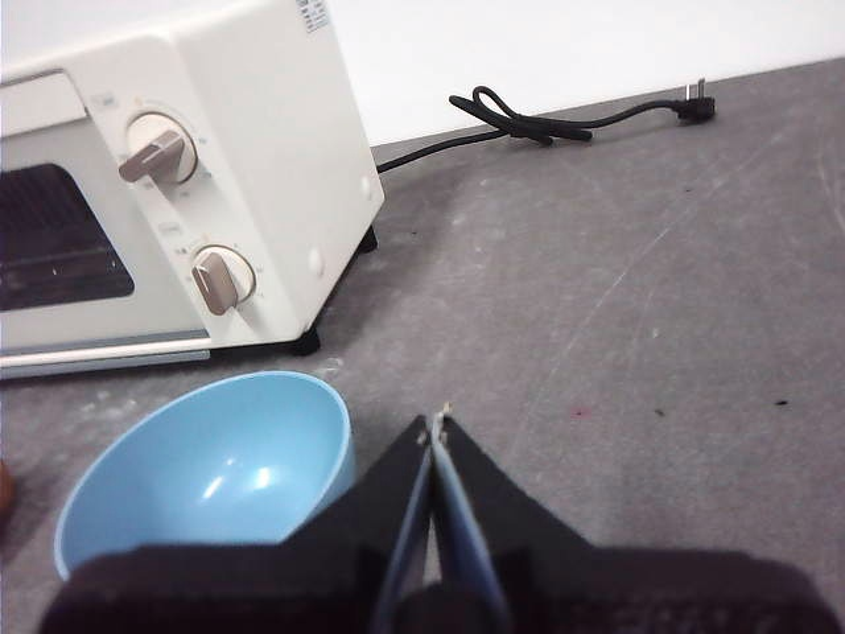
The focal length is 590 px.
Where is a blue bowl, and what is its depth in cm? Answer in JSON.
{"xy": [213, 480], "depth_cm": 29.6}
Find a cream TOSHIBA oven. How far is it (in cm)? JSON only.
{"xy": [185, 197], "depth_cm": 31.8}
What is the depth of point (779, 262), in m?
0.363
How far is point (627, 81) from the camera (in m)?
0.703
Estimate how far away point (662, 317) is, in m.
0.345
